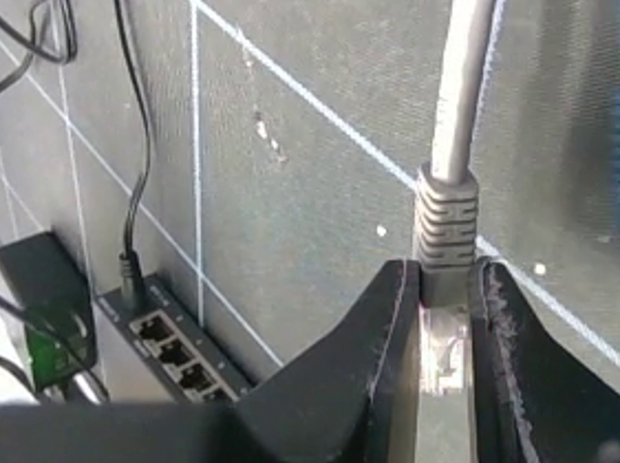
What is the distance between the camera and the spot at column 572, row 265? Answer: Approx. 15.3 cm
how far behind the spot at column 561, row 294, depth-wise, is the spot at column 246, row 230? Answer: Approx. 10.7 cm
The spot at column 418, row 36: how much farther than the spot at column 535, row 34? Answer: Approx. 2.6 cm
